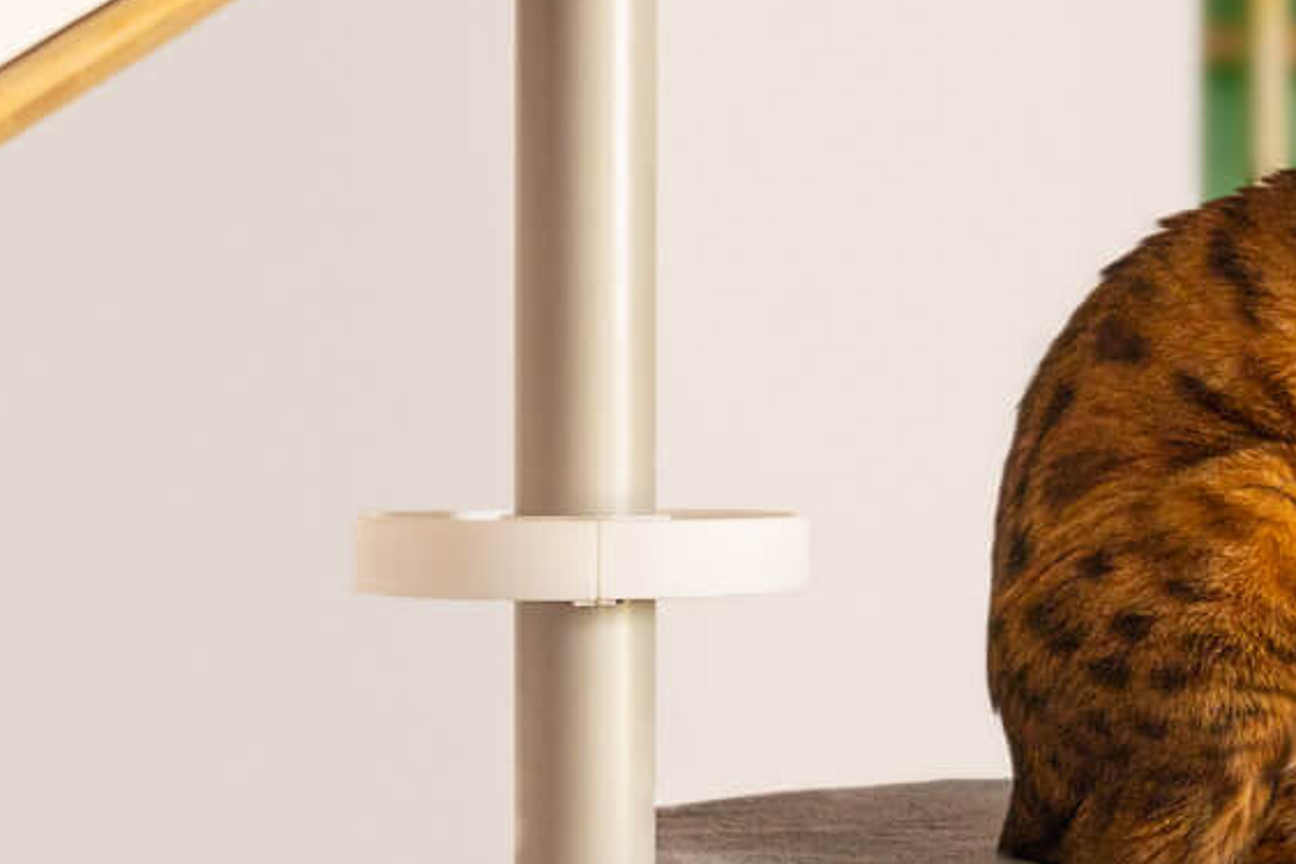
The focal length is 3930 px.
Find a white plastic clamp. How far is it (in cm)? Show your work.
Location: (579, 556)
Endpoints: (356, 556), (803, 556)
Apparent span = 803 - 356 = 447 px
True span: about 14.9 cm
Distance = focal length * true span / apparent span = 3930 * 14.9 / 447 = 131.0 cm
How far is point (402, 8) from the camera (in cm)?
181.2
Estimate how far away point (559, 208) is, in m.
1.33
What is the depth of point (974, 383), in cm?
191.6
